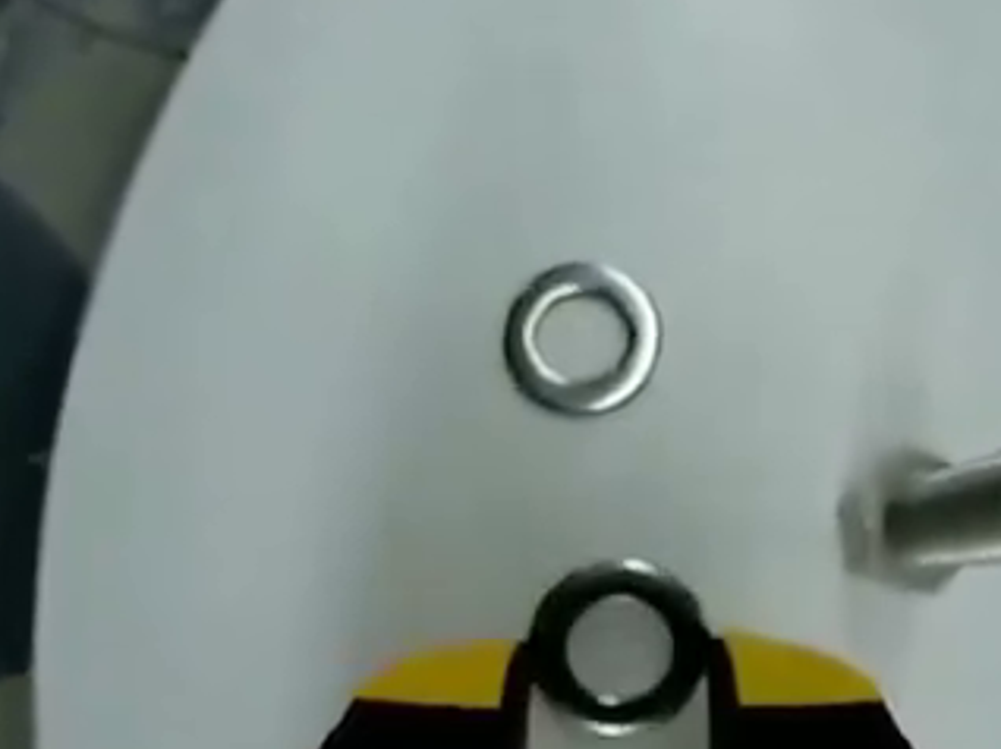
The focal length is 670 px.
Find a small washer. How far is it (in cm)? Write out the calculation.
Position in the image: (577, 281)
Edges: (505, 338), (659, 338)
Apparent span = 659 - 505 = 154 px
Physical span ≈ 3.5 cm
Distance = focal length × physical span / apparent span = 670 × 3.5 / 154 = 15.2 cm
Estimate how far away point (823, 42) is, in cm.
17.9
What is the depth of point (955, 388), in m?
0.146
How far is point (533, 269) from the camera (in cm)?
15.8
